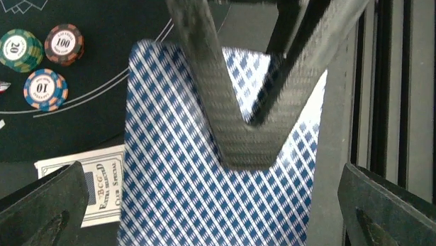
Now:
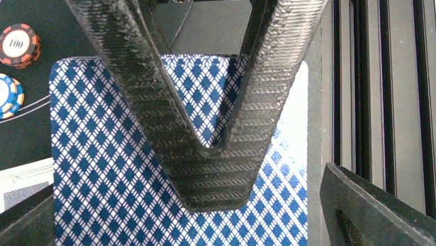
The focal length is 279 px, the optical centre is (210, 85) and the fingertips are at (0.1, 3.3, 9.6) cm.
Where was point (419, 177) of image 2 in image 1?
[428, 188]
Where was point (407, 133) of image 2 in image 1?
[420, 149]
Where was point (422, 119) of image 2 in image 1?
[435, 140]
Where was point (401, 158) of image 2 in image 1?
[413, 170]
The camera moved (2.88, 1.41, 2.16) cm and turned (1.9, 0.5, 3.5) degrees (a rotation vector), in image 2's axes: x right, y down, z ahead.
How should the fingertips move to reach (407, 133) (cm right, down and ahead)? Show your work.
Match in image 1: (420, 149)
Lens distortion: small, but the parallax is too slight for a reliable depth
Depth: about 22.6 cm
Right of the camera: about 16.2 cm
Down from the camera: about 3.9 cm
Offset = (right, down, depth) - fingertips = (16.2, 3.9, 22.6) - (0.1, 3.3, 9.6) = (16.1, 0.6, 13.0) cm
If I closed now, would that point be between the fingertips? no
